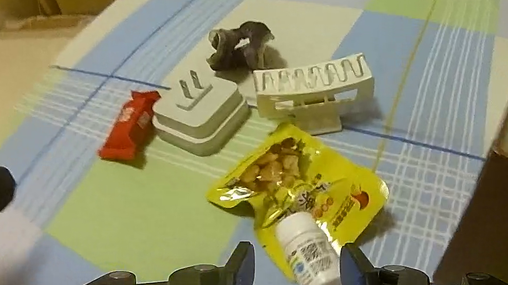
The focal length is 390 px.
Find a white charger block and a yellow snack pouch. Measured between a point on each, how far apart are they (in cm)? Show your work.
White charger block: pixel (198, 114), depth ≈ 28.4 cm
Yellow snack pouch: pixel (292, 174), depth ≈ 25.2 cm
Gap across the image ≈ 8.4 cm
Depth gap = 28.4 − 25.2 = 3.2 cm
Straight-line distance = √(gap across the image² + depth gap²) = √(8.4² + 3.2²) = 9.0 cm
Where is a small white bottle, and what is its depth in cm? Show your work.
Location: (312, 259)
Edges: (289, 265), (331, 246)
Apparent span = √((331 − 289)² + (265 − 246)²) = 46 px
True span ≈ 2.5 cm
Depth = focal length × true span / apparent span = 390 × 2.5 / 46 = 21.2 cm
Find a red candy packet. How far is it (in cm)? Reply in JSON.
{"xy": [130, 135], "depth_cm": 28.7}
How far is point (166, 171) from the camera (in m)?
0.285
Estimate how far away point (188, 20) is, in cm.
42.6
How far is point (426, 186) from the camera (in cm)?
25.4
